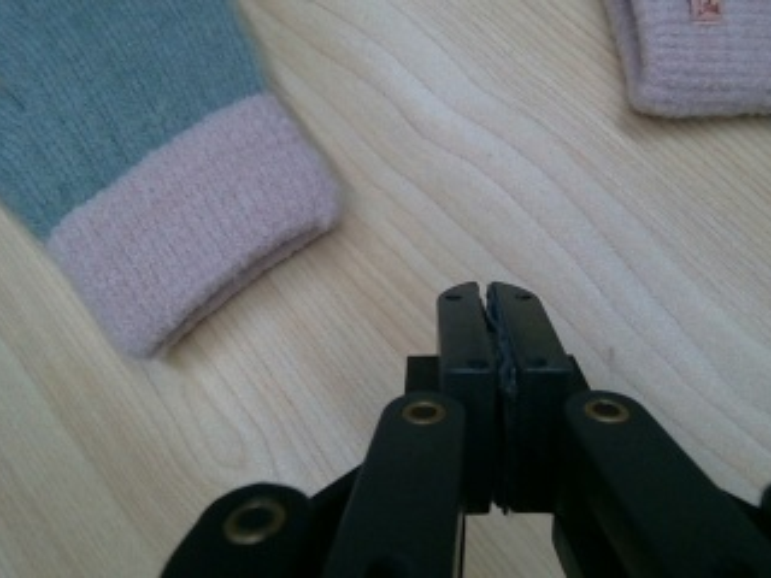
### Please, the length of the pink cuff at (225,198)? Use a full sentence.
A ruler laid along the pink cuff at (225,198) would read about 3.2 inches.

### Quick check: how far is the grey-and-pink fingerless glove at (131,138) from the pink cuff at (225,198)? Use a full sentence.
Measured in 3D, the distance from the grey-and-pink fingerless glove at (131,138) to the pink cuff at (225,198) is 1.7 inches.

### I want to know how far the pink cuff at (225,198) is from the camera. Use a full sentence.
Measured from the camera, the pink cuff at (225,198) is 6.2 inches away.

